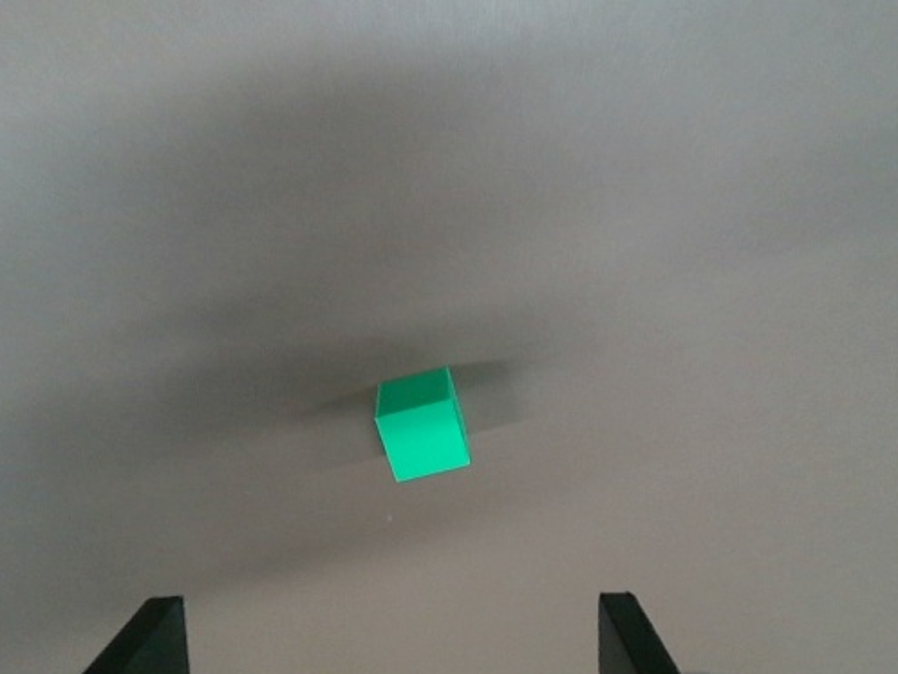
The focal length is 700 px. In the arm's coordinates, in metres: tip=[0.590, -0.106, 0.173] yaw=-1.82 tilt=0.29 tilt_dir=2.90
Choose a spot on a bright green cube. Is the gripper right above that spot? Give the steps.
Bright green cube: at (421, 427)
Where the gripper would land: (412, 327)
Offset right in the image ≈ 0.005 m
Offset up in the image ≈ -0.033 m
Image right, in the arm's axes = (cos(yaw), sin(yaw)) = (cos(-1.82), sin(-1.82)) = (-0.247, -0.969)
Image up, in the arm's axes = (-sin(yaw), cos(yaw)) = (0.969, -0.247)
Move = offset right · image right + offset up · image up = 0.005 · (-0.247, -0.969) + (-0.033) · (0.969, -0.247) = (-0.033, 0.003) m
New position = tip + move = (0.590, -0.106) + (-0.033, 0.003) = (0.557, -0.103) m
Distance to move = √((-0.033)² + 0.003²) = 0.033 m
Lined up (within 0.02 m)? 0.033 ≥ 0.02, so no
